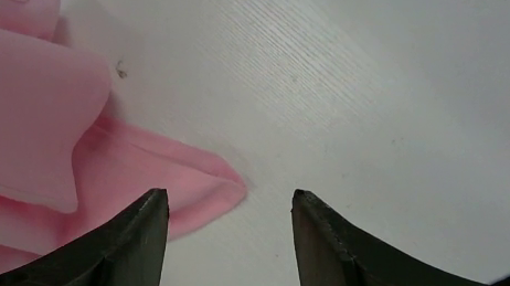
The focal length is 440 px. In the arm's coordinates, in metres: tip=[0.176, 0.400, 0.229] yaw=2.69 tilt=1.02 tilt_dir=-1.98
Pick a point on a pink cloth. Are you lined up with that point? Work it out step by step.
Pink cloth: pixel (4, 157)
Going straight down, the gripper lands at: (248, 205)
Error right in the image ≈ -0.164 m
Error up in the image ≈ 0.031 m
Image right, in the arm's axes = (cos(yaw), sin(yaw)) = (cos(2.69), sin(2.69)) = (-0.900, 0.436)
Image up, in the arm's axes = (-sin(yaw), cos(yaw)) = (-0.436, -0.900)
Move = error right × image right + error up × image up = -0.164 × (-0.900, 0.436) + 0.031 × (-0.436, -0.900) = (0.134, -0.099) m
Target = tip + move = (0.176, 0.400) + (0.134, -0.099) = (0.310, 0.301) m
Distance to move = √(0.134² + (-0.099)²) = 0.167 m
Lined up (within 0.02 m)? 0.167 ≥ 0.02, so no
